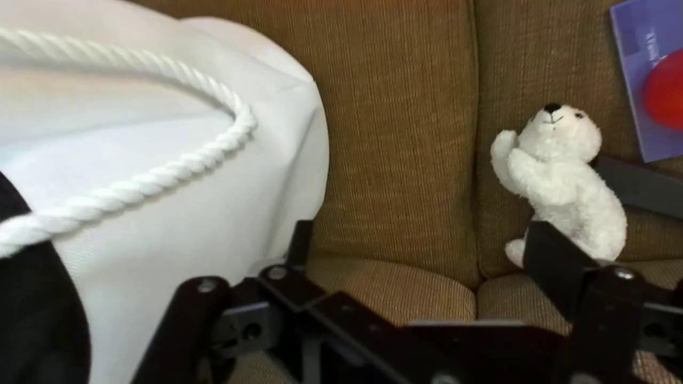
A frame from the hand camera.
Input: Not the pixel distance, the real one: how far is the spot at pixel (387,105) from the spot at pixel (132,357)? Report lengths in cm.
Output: 35.7cm
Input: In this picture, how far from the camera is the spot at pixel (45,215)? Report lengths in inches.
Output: 7.7in
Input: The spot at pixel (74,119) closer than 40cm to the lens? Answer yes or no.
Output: yes
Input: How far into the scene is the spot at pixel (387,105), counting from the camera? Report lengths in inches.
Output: 18.5in
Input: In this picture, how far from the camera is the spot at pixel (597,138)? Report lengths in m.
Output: 0.371m
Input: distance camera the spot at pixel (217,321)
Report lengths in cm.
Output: 10.0cm
